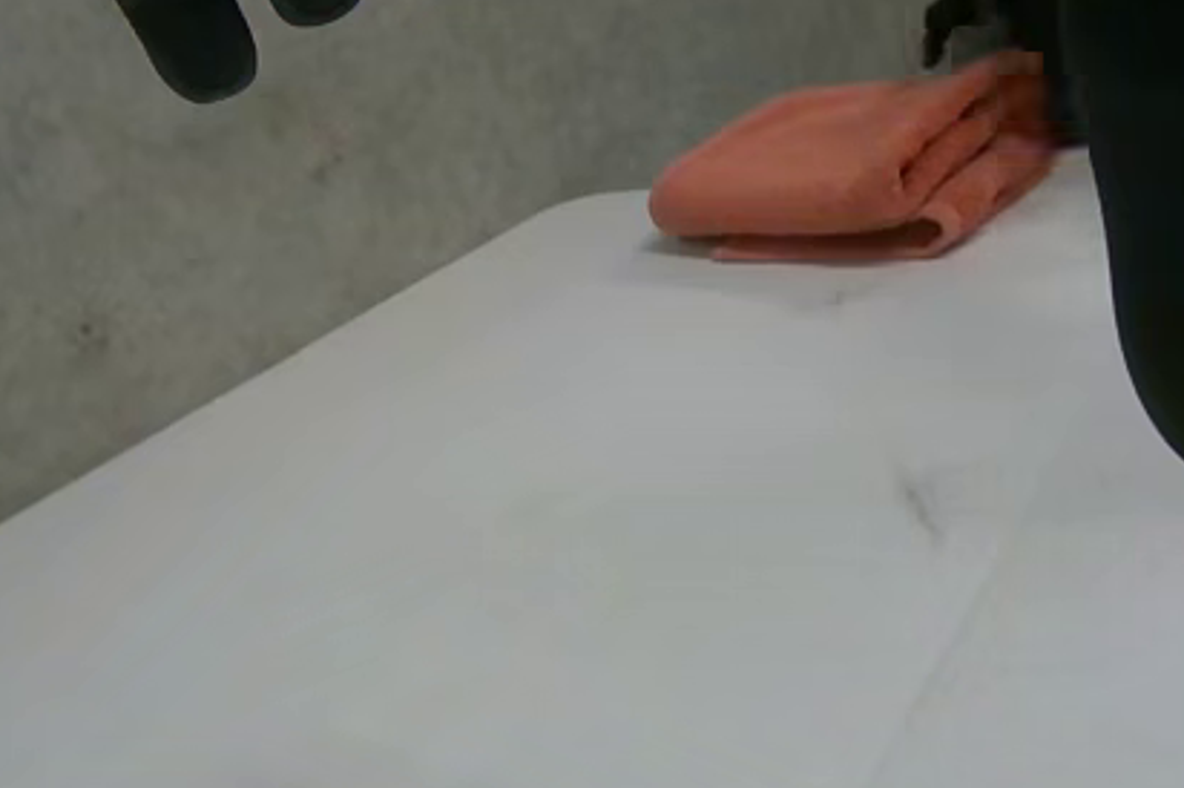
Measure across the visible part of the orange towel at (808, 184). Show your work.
Actual span ≈ 25.0 cm
Endpoints: (654, 214), (1049, 138)
Span in the image = √((1049 - 654)² + (214 - 138)²) = 402 px
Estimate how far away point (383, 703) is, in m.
0.371
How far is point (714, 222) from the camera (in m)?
0.706
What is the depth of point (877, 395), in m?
0.483
